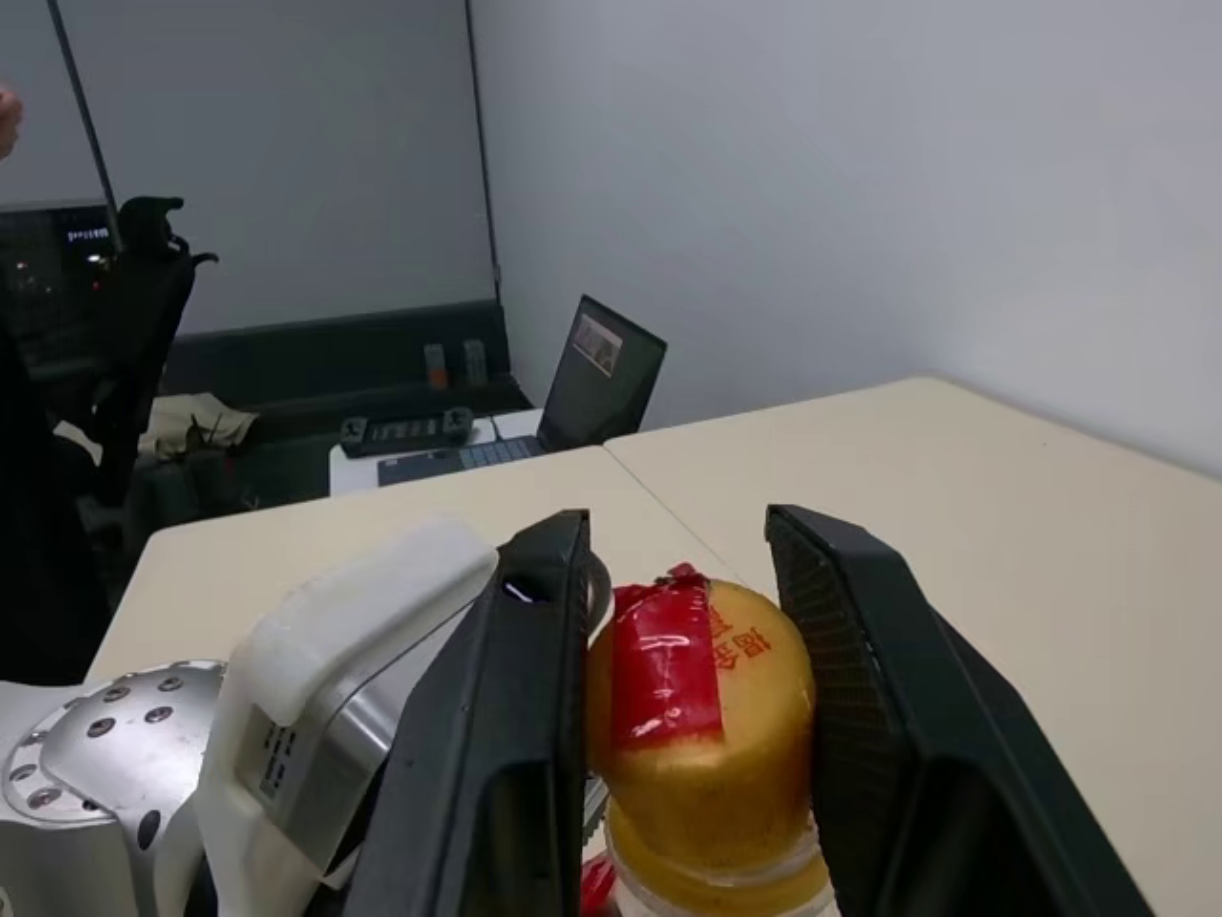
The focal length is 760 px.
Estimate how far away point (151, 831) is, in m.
0.155
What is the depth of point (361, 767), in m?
0.105
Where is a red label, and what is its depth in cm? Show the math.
Position in the image: (663, 667)
Opposite edges: (613, 660), (712, 653)
Span in the image = √((712 - 613)² + (660 - 653)²) = 99 px
Actual span ≈ 1.1 cm
Distance from the camera = focal length · actual span / span in the image = 760 · 1.1 / 99 = 8.4 cm
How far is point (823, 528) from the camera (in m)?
0.089
